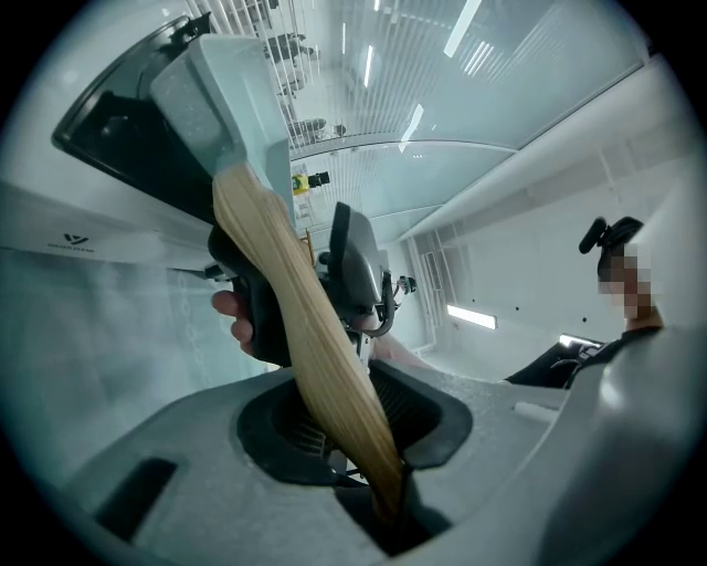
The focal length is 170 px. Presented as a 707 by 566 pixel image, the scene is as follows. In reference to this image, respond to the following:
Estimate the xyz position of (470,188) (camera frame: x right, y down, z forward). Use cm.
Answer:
(113.4, -89.5, 133.1)

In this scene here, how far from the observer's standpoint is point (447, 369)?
3.049 metres

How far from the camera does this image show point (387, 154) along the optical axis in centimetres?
74.5

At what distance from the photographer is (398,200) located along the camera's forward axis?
57.10 inches

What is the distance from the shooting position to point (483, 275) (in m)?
2.534

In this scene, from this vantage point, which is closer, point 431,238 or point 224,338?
point 224,338

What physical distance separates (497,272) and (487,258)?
0.957 ft

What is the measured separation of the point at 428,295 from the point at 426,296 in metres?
0.038

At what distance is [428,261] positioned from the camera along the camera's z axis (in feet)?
11.255

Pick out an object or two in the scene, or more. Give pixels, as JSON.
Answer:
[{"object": "wooden handle", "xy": [293, 297]}]

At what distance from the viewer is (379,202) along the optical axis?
4.640 ft

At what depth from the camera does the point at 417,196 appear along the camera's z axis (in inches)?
55.80

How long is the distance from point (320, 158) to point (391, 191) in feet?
2.435

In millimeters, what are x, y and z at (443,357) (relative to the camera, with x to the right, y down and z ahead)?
(2107, 1851, 3479)

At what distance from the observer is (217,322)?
17.2 centimetres

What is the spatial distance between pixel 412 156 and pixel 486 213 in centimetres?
220.5

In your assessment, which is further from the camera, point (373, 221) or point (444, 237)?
point (444, 237)

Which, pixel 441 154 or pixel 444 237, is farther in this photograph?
pixel 444 237
